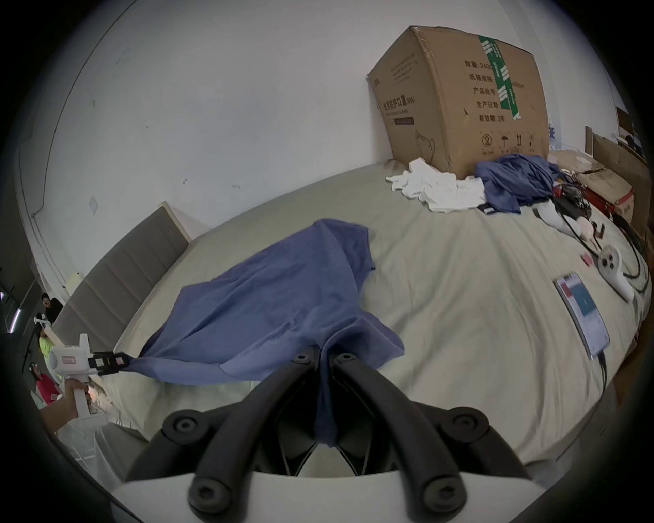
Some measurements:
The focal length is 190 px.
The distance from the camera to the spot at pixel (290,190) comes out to 108.0 cm.
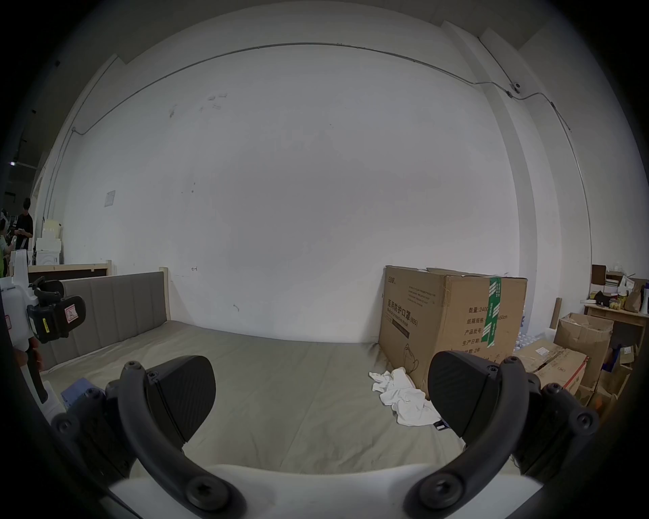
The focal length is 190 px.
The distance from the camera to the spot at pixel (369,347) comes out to 105.3 cm.
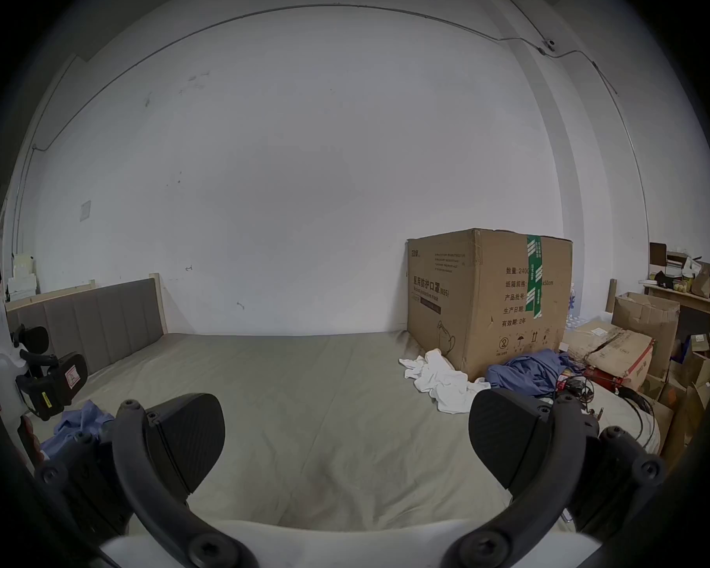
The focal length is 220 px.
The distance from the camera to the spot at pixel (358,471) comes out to 34.0 cm.
